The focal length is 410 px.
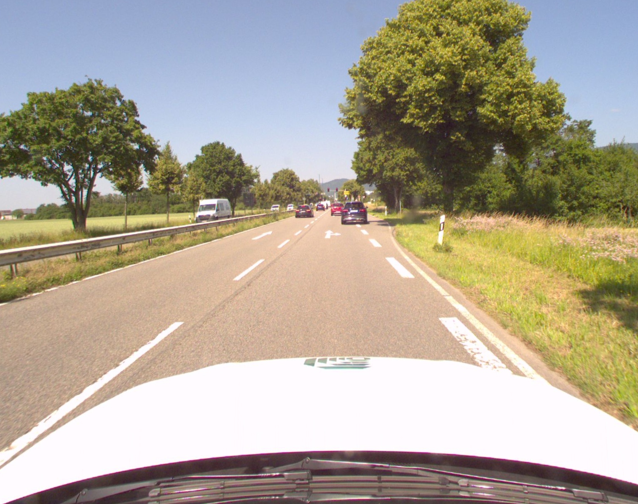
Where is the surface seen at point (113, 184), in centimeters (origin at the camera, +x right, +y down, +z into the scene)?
(-2064, -680, 4144)

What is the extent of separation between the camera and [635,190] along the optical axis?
26.4 m

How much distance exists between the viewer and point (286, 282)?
8.18 meters

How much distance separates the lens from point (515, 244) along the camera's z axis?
10107 mm

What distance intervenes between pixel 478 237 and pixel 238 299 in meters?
9.48

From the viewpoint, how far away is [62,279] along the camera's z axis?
8875 mm

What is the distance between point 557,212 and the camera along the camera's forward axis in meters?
26.2

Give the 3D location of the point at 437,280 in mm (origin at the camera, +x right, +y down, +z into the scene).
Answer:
(2309, 517, 7985)

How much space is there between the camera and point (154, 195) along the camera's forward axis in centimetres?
5217

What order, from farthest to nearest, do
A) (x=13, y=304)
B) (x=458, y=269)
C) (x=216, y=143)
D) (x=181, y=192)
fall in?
(x=216, y=143) → (x=181, y=192) → (x=458, y=269) → (x=13, y=304)

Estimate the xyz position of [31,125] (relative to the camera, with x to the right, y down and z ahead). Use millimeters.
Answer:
(-18840, -8219, 26625)

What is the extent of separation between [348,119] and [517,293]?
74.3 ft

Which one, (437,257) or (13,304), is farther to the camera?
(437,257)

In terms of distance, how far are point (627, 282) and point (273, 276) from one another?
6214mm

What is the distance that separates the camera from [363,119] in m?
23.0

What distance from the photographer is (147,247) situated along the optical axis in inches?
552

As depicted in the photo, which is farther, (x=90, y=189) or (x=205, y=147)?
(x=205, y=147)

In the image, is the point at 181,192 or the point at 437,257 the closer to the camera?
the point at 437,257

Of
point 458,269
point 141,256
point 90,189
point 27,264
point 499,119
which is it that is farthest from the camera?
point 90,189

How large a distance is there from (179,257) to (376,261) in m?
6.08

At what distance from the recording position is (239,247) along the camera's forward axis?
50.3 feet

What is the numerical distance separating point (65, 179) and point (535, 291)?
3034cm

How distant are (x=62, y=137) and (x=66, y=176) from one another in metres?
2.60
